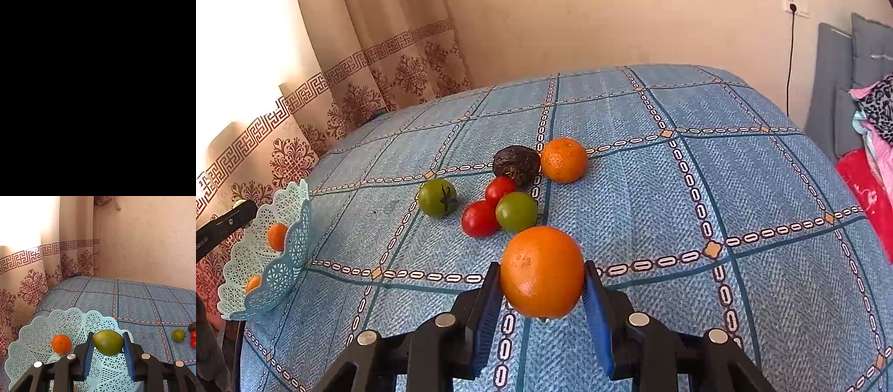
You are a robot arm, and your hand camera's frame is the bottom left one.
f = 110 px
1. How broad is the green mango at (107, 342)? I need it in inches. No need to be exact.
1 inch.
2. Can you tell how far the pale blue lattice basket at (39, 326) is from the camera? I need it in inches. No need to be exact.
8 inches.
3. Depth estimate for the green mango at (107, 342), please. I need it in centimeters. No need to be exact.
10 centimeters.
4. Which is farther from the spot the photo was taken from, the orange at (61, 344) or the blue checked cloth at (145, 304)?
The blue checked cloth.
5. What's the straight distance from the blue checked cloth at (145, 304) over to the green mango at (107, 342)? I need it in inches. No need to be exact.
11 inches.
